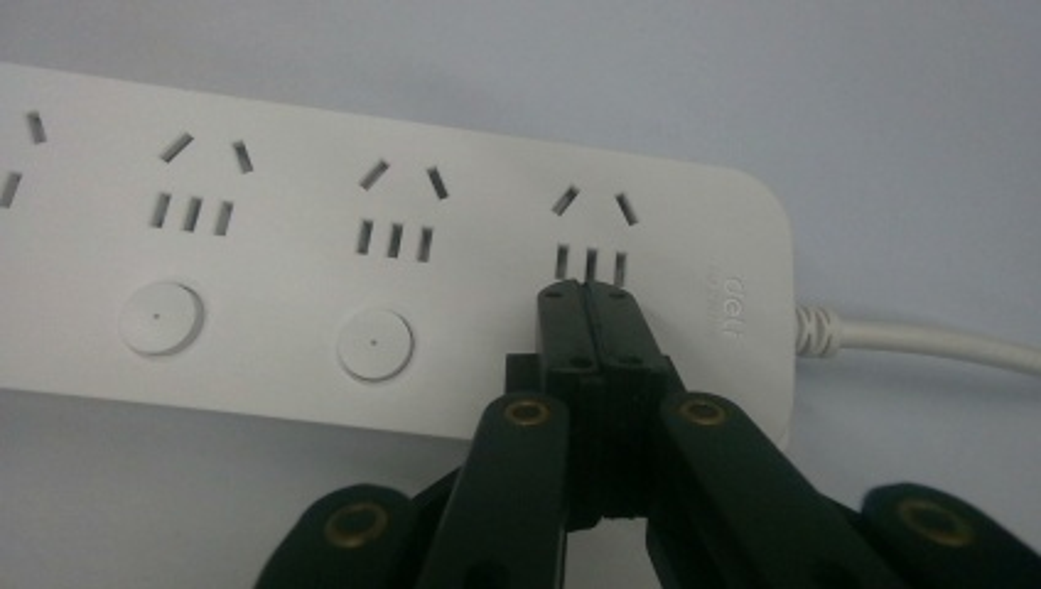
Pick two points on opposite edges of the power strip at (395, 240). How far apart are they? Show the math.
Actual span ≈ 6.5 cm
Opposite edges: (375, 426), (408, 123)
Span in the image = √((408 − 375)² + (426 − 123)²) = 305 px
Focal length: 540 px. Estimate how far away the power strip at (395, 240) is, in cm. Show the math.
Distance from the camera = focal length × actual span / span in the image = 540 × 6.5 / 305 = 11.5 cm
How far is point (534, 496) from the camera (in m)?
0.056
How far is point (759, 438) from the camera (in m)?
0.065
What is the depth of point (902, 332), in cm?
13.5
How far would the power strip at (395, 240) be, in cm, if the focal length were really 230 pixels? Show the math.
Distance from the camera = focal length × actual span / span in the image = 230 × 6.5 / 305 = 4.9 cm
